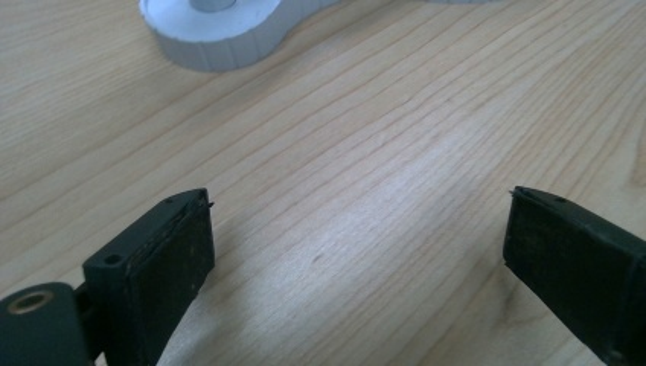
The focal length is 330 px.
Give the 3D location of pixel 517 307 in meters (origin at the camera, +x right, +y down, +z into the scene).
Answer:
(0.057, 0.037, 0.097)

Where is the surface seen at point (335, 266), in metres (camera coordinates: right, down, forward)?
(0.004, 0.026, 0.102)

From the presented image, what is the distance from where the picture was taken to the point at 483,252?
104 mm

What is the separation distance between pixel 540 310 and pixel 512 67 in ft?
0.31

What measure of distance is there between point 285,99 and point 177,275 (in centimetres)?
8.0

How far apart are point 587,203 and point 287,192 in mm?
102

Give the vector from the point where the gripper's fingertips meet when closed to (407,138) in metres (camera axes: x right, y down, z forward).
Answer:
(0.021, -0.024, 0.008)

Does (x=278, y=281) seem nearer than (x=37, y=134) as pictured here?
Yes

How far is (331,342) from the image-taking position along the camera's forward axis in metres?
0.09

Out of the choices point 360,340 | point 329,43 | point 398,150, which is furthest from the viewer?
point 329,43

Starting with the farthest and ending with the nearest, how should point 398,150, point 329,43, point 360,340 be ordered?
point 329,43, point 398,150, point 360,340

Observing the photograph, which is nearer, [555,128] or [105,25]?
[555,128]

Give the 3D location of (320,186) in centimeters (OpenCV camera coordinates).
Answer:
(-0.1, 0.1, 11.4)

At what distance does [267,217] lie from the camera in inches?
4.30

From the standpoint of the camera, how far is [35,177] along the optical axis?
0.378 ft

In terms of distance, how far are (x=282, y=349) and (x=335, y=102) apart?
87 millimetres

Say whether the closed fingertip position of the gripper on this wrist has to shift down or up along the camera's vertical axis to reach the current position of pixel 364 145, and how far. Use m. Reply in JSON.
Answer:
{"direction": "up", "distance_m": 0.021}

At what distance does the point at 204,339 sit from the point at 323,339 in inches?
1.33

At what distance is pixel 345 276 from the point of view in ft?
0.33

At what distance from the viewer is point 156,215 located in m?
0.07

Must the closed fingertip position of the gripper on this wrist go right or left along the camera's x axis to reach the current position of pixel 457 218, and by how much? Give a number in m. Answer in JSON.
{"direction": "right", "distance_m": 0.035}

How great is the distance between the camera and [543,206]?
0.244 feet

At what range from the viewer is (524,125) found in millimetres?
124

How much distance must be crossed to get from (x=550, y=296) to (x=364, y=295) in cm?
4.7

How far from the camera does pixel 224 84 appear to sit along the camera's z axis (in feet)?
0.43

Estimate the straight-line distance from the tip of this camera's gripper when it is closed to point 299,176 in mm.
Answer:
21

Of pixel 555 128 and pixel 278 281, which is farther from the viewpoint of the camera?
pixel 555 128
